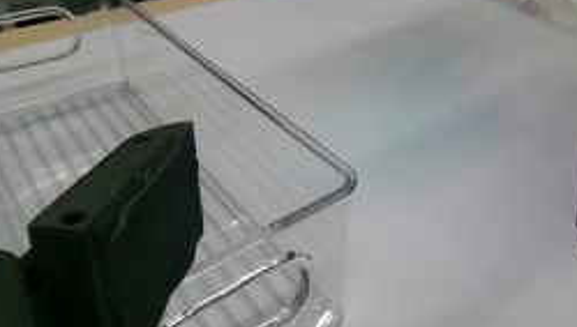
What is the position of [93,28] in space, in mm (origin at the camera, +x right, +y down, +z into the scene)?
(-124, -87, 341)

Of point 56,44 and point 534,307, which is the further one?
point 56,44

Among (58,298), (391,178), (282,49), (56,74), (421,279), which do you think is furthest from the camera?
(282,49)

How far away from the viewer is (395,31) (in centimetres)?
43.4

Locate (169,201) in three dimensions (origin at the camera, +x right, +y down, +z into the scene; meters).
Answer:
(-0.020, 0.007, 0.091)

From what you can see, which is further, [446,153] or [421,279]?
[446,153]

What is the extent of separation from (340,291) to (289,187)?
4.8cm

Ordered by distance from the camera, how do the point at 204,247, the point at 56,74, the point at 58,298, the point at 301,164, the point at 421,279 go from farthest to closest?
the point at 56,74, the point at 204,247, the point at 421,279, the point at 301,164, the point at 58,298

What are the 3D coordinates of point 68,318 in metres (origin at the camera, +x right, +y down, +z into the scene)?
(-0.030, 0.022, 0.075)

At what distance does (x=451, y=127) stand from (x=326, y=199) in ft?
0.612

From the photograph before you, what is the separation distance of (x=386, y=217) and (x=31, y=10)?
0.802 ft

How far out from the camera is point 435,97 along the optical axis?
34.2 centimetres

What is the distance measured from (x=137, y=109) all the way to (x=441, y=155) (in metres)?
0.198

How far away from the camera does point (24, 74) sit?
0.346 metres

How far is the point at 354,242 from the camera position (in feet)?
0.789

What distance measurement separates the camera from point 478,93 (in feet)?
1.136

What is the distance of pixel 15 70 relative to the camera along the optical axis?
13.65 inches

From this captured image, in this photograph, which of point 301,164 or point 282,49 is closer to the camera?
point 301,164

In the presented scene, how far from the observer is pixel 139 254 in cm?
8.1

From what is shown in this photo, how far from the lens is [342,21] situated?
45.5cm

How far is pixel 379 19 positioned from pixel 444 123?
0.582 feet

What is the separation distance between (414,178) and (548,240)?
7.7 cm

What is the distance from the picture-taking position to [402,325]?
202 millimetres
